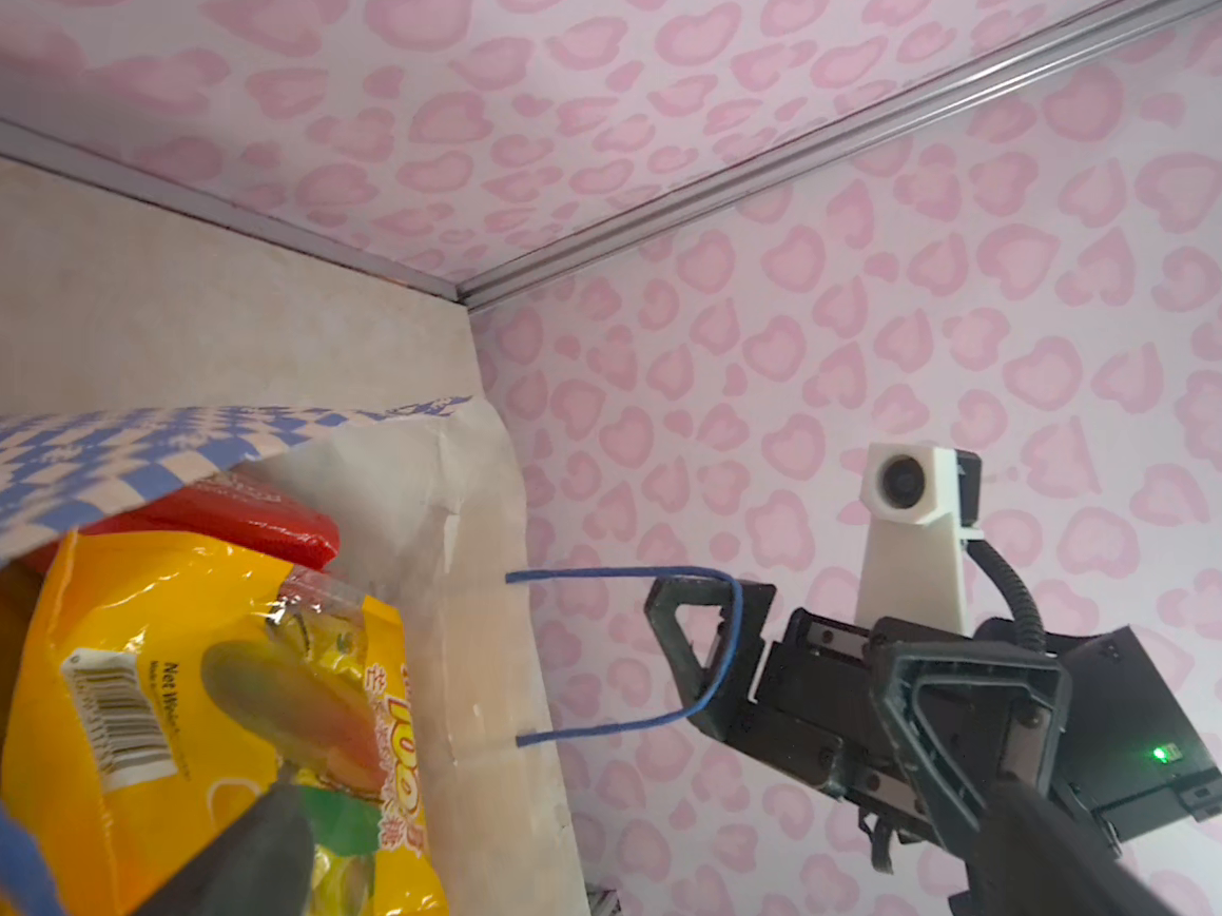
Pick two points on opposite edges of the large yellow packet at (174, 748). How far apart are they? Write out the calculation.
True span ≈ 15.5 cm
Edges: (13, 695), (425, 832)
Span in pixels = √((425 − 13)² + (832 − 695)²) = 434 px
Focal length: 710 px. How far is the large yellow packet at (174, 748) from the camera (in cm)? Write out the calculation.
Depth = focal length × true span / span in pixels = 710 × 15.5 / 434 = 25.4 cm
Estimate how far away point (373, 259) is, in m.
0.776
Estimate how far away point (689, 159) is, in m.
0.777
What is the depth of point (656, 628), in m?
0.280
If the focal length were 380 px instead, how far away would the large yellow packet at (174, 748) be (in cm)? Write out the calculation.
Depth = focal length × true span / span in pixels = 380 × 15.5 / 434 = 13.6 cm
